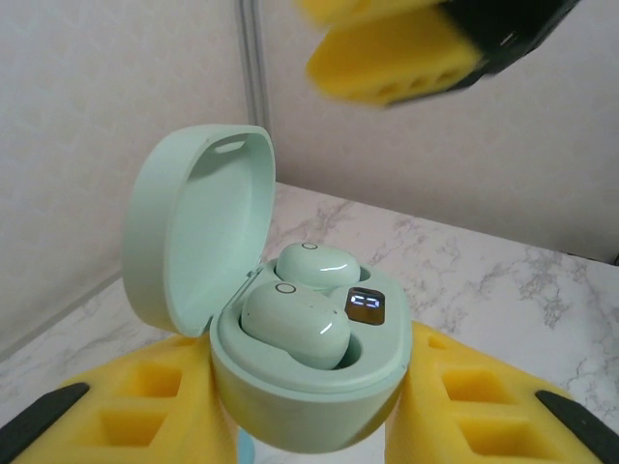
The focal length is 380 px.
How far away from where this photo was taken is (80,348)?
49.1 centimetres

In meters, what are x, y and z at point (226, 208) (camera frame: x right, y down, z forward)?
(-0.020, -0.006, 0.094)

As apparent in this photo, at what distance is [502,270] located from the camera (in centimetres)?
58.5

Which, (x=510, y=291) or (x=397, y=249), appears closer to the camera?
(x=510, y=291)

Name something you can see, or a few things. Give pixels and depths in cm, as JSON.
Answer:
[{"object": "lit display", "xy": [366, 304], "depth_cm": 8.1}, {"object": "charging case", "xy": [290, 411], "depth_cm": 5.8}]

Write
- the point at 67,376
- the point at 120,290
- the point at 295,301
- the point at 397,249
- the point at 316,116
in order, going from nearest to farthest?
the point at 295,301 → the point at 67,376 → the point at 120,290 → the point at 397,249 → the point at 316,116

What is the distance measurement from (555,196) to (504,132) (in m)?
0.14

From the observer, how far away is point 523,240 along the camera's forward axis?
708 mm

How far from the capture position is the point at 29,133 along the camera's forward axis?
468mm

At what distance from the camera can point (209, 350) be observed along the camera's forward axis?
71 millimetres

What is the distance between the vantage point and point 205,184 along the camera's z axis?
82mm

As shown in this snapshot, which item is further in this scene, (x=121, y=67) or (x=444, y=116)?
(x=444, y=116)

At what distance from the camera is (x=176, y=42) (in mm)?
622

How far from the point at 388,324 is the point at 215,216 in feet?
0.15

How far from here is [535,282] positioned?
55.8 cm

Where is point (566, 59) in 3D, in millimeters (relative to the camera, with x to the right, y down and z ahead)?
(372, -247, 537)

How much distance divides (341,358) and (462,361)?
2.2 cm

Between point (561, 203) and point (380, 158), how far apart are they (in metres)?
0.33
